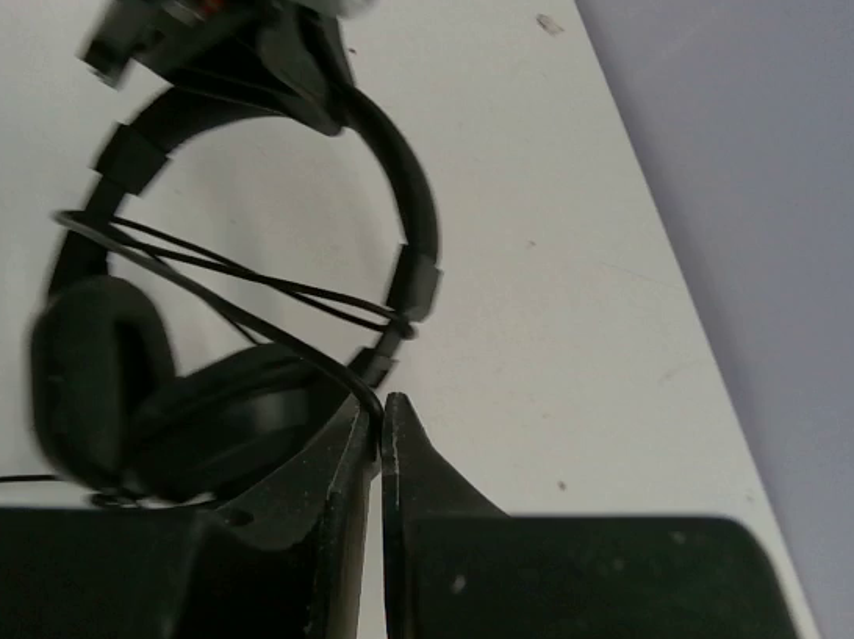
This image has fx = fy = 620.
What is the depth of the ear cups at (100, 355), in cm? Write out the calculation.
True size ≈ 8.0 cm
Opposite edges: (48, 460), (136, 287)
Apparent size = √((136 − 48)² + (460 − 287)²) = 194 px
Depth = focal length × true size / apparent size = 620 × 8.0 / 194 = 25.6 cm
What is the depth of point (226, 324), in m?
0.41
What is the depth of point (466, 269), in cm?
50.4
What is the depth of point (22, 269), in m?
0.38
